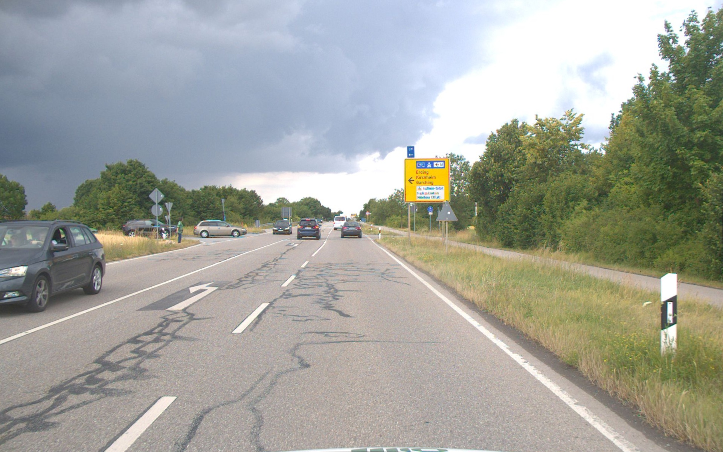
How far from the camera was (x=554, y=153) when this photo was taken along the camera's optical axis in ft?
114

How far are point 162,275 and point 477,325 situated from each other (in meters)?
11.0

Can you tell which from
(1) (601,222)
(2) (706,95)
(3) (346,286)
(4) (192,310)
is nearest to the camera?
(4) (192,310)

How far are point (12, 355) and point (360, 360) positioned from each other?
3888 mm

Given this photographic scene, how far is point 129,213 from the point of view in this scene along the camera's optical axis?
79.4m

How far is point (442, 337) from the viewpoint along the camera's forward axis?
317 inches

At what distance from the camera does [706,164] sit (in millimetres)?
18486

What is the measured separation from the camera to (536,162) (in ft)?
118

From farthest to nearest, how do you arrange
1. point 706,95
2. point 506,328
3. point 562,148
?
point 562,148 → point 706,95 → point 506,328

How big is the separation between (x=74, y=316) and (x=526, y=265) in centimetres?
1052

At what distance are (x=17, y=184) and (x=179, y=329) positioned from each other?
80.6m

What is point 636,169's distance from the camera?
22.3m

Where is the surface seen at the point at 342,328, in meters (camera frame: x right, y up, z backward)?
(-0.35, -1.43, -8.58)

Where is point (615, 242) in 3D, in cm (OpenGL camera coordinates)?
(927, -72, -2270)

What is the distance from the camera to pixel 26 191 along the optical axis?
3068 inches

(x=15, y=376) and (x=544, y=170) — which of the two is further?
(x=544, y=170)

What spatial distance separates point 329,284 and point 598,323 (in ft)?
26.7

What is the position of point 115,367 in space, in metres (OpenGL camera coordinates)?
(-2.56, -1.41, -6.19)

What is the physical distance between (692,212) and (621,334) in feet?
53.7

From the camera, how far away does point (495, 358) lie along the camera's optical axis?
680cm

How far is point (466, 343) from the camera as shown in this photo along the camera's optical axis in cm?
763

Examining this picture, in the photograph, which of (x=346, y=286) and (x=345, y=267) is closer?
(x=346, y=286)

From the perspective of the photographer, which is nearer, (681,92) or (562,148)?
(681,92)
